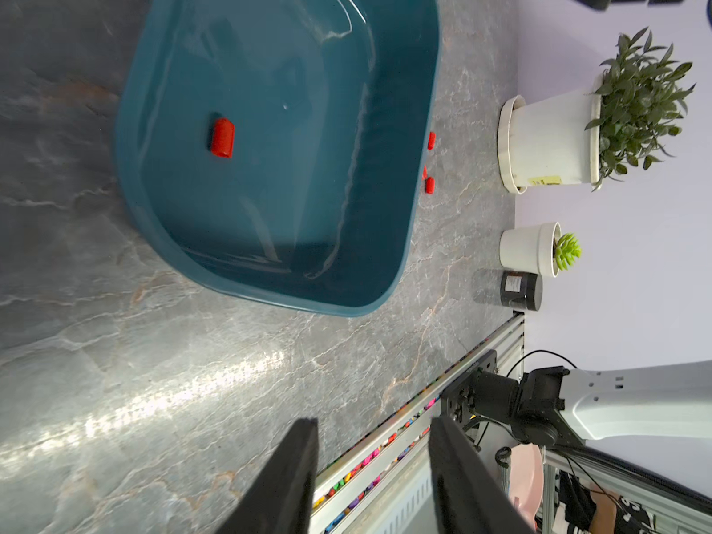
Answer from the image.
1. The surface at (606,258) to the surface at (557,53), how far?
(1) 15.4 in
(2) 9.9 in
1
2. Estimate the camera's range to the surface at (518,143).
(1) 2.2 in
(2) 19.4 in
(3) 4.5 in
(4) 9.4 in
2
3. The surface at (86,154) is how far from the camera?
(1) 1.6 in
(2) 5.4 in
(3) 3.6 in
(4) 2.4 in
2
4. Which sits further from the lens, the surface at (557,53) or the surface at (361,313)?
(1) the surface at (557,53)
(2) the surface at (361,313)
1
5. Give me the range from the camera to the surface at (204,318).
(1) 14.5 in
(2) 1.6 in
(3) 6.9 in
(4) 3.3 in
3
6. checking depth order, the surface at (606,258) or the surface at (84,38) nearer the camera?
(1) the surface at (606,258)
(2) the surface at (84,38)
2
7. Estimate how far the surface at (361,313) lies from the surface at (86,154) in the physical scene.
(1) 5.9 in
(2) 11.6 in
1
